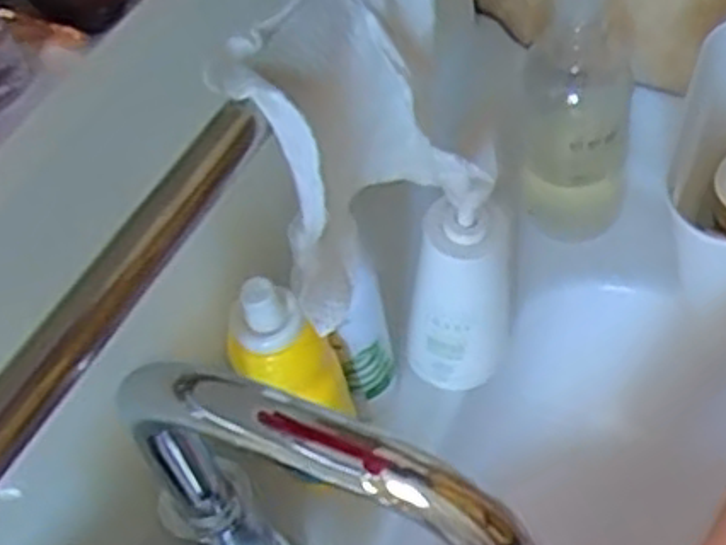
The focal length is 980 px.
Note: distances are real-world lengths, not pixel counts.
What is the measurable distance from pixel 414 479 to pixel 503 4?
0.469 m

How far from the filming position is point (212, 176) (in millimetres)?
344

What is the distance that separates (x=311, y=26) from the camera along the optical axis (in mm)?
383

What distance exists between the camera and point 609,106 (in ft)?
1.993

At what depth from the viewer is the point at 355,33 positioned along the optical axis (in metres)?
0.389

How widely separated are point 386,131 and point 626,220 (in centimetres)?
24.9

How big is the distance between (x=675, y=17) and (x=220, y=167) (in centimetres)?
41.9

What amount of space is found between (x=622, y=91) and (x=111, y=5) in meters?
0.409

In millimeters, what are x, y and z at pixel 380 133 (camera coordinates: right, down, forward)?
(10, -63, 454)

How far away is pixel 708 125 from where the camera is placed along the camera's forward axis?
1.863 feet

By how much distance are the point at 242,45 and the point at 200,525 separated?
8.30 inches

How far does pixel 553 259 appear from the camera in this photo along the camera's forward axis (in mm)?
643

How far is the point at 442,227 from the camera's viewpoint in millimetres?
495

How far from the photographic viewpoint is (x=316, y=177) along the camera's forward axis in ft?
1.205

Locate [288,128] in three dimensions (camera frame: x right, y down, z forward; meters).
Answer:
(-0.025, -0.051, 0.360)

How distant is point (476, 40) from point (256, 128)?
38.4cm

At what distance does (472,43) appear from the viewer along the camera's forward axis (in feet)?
2.301

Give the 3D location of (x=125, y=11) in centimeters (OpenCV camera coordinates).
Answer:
(-5.9, -6.7, 27.1)
